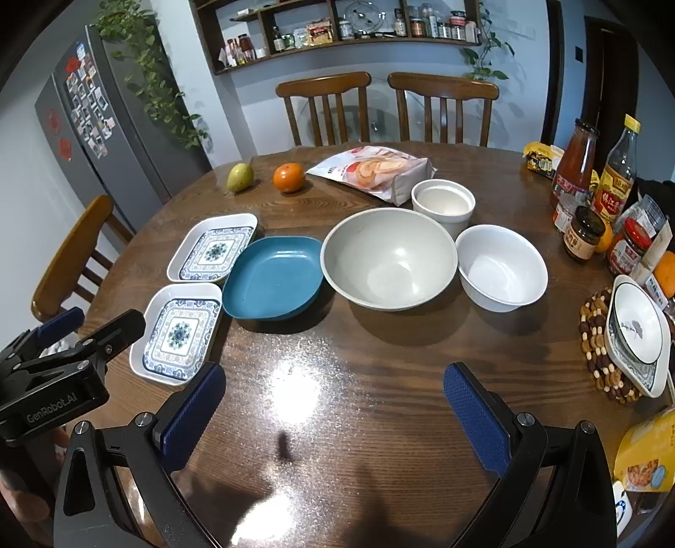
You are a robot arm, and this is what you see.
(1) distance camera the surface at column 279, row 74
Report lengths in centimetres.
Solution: 101.0
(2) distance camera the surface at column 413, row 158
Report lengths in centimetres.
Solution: 41.5
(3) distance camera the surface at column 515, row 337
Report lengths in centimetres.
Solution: 23.4
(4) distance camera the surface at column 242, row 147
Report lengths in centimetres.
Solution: 129.5
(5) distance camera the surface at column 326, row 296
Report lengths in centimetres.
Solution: 30.9
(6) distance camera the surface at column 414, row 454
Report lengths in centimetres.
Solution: 18.9
